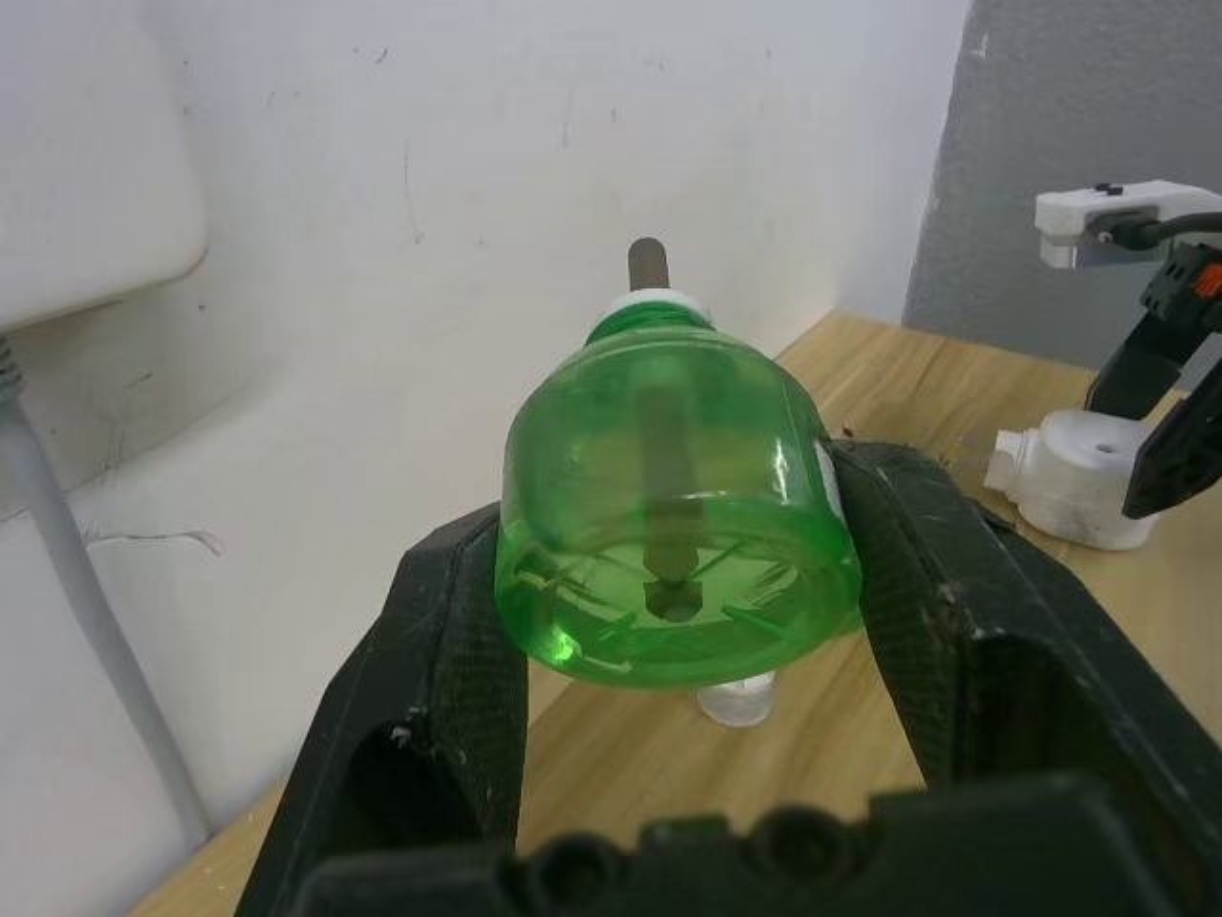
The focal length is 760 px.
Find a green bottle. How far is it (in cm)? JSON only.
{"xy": [676, 545], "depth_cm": 8.1}
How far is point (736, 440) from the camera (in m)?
0.085
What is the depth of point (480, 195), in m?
0.267
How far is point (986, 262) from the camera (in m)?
0.703
